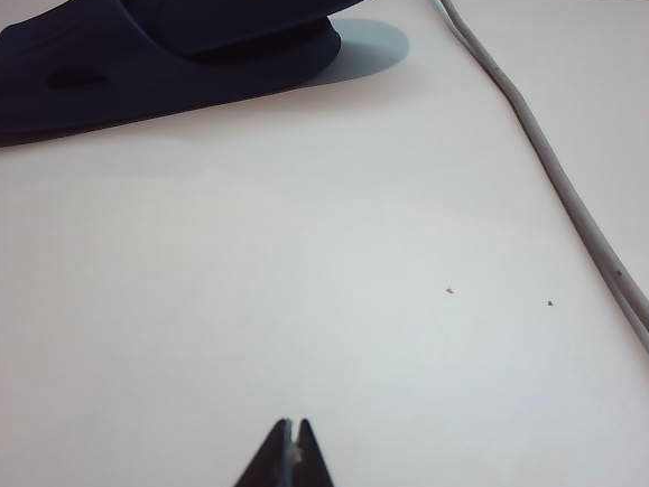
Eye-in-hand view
I want to know how far the point at (109, 116) is from the camera.
(1) 182 millimetres
(2) 666 millimetres
(3) 348 millimetres
3
Report the depth value at the point at (612, 211).
(1) 680 millimetres
(2) 152 millimetres
(3) 250 millimetres
(4) 413 millimetres
3
The point at (415, 479) and the point at (123, 114): which one is nearer to the camera?
(1) the point at (123, 114)
(2) the point at (415, 479)
2
How far away from the viewer does the point at (77, 152) sit?
(1) 498 millimetres
(2) 332 millimetres
(3) 221 millimetres
2
